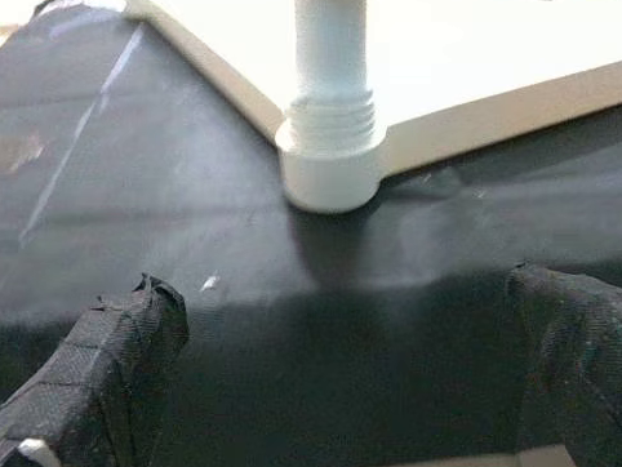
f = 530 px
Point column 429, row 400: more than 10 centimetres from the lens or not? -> yes
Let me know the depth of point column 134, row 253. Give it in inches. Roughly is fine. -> about 10 inches
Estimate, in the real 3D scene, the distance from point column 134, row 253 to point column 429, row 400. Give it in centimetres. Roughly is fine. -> about 16 centimetres
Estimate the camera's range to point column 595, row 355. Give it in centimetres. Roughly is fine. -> about 8 centimetres
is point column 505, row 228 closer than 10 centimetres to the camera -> no
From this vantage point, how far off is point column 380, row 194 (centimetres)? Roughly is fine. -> about 29 centimetres
